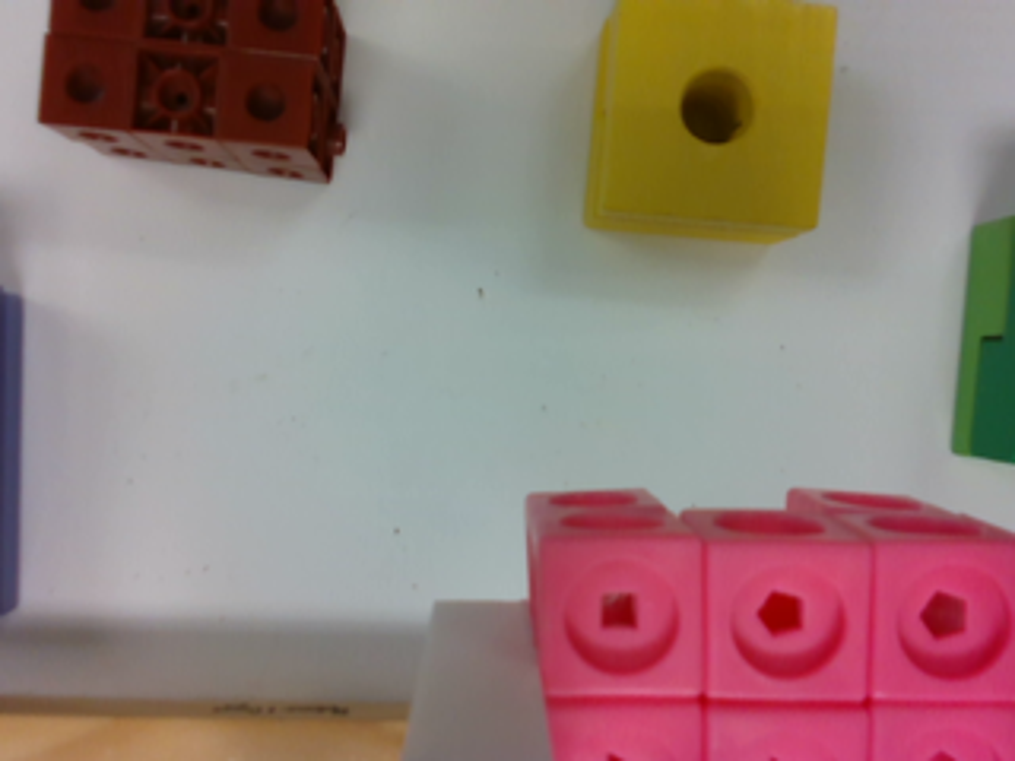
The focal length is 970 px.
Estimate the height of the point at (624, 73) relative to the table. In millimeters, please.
~30 mm

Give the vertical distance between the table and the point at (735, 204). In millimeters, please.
~30 mm

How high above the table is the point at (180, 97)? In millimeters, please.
~32 mm

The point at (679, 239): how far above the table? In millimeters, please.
~0 mm

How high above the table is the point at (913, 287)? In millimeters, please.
~0 mm

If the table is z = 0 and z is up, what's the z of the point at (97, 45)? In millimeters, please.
~37 mm

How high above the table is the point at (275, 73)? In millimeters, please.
~37 mm

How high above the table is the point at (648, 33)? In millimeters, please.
~30 mm

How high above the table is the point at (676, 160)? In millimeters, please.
~30 mm

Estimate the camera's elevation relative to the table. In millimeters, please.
~249 mm

